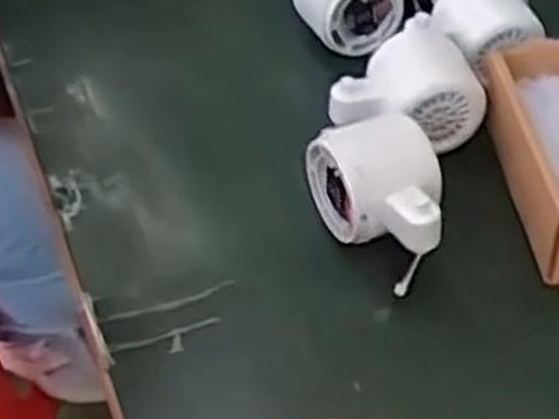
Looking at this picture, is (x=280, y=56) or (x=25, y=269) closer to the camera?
(x=280, y=56)

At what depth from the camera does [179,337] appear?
0.445m

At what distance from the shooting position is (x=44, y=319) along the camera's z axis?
98.0 centimetres

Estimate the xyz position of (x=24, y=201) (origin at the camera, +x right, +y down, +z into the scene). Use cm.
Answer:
(-19.3, -0.6, 73.8)

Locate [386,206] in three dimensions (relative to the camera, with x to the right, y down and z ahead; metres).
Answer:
(0.052, -0.001, 0.444)

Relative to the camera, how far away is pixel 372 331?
0.455 meters

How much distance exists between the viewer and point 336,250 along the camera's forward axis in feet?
1.593

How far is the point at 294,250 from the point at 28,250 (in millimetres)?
349

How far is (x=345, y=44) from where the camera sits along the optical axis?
0.588 meters

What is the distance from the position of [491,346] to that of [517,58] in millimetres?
170

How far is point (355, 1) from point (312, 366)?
237 mm

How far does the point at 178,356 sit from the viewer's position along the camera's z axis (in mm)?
442

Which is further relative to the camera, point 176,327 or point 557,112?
point 557,112

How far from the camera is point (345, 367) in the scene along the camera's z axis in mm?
450

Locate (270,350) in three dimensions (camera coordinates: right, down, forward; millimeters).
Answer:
(-4, 68, 450)

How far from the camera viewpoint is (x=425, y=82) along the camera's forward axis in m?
0.497

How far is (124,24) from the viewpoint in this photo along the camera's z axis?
27.29 inches

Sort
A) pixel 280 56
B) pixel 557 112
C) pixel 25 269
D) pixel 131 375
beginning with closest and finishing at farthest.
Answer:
1. pixel 131 375
2. pixel 557 112
3. pixel 280 56
4. pixel 25 269

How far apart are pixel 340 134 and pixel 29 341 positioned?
0.719m

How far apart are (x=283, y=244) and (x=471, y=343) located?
11.5 cm

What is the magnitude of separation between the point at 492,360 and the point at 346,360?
73 millimetres

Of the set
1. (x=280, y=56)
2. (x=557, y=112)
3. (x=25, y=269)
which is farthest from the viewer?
(x=25, y=269)
